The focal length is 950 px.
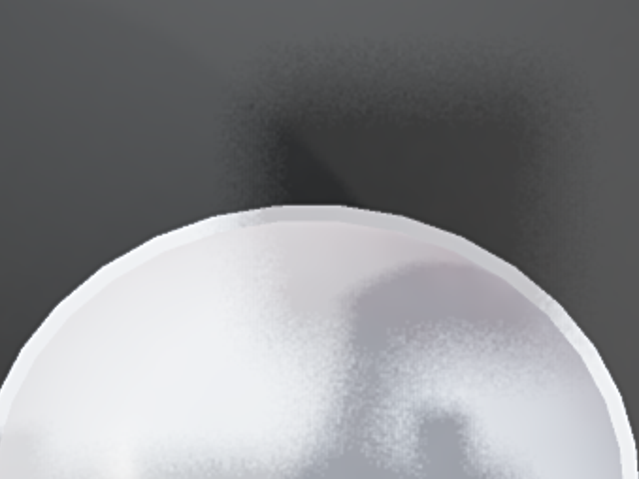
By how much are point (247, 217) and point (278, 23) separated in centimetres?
5.1

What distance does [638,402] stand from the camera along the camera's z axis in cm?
22.9

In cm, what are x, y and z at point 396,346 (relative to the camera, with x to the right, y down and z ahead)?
(1.8, 2.5, 21.9)

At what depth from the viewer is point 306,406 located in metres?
0.223

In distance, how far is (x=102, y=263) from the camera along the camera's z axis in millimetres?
216

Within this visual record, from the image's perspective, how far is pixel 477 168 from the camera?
0.691 ft

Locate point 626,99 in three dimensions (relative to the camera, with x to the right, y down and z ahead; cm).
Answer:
(6.7, -3.1, 20.6)

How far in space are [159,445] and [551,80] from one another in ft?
0.404

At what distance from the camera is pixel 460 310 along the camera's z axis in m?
0.206

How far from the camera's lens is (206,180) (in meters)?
0.211

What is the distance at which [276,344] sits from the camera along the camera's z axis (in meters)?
0.218

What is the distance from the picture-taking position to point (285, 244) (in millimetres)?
197

